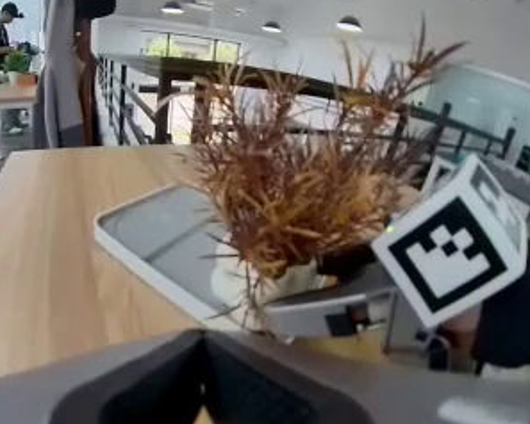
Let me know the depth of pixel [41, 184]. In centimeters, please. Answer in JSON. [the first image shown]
{"result_cm": 42.4}

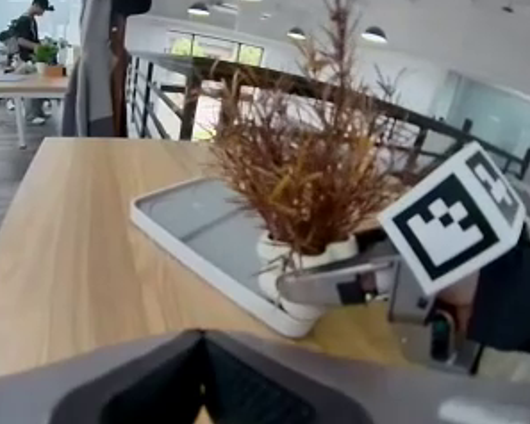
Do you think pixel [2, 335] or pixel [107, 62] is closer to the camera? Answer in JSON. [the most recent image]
{"result": "pixel [2, 335]"}

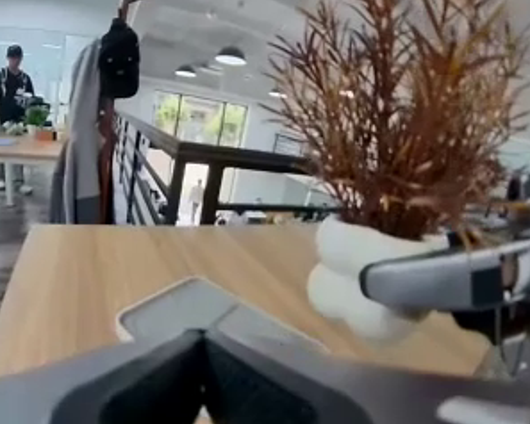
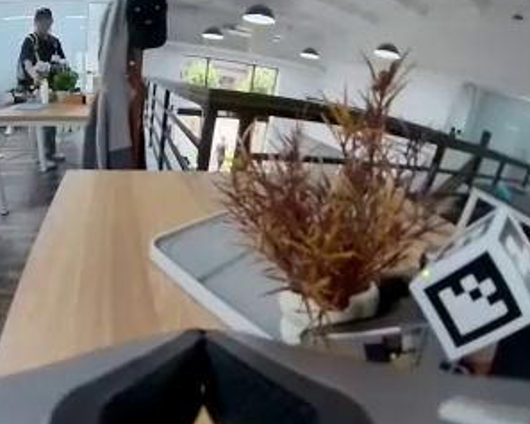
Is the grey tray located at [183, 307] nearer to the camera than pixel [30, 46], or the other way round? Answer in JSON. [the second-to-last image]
{"result": "grey tray located at [183, 307]"}

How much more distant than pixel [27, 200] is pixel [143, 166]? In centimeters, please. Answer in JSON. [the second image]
{"result_cm": 23.4}

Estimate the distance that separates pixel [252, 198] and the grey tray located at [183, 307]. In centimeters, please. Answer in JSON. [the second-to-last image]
{"result_cm": 577.1}

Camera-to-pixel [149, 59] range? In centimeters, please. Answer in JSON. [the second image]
{"result_cm": 177.6}

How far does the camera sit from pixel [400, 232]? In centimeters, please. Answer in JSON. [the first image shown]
{"result_cm": 15.3}

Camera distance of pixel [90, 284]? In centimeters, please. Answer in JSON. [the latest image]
{"result_cm": 32.4}

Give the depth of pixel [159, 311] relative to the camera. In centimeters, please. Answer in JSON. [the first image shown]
{"result_cm": 28.5}

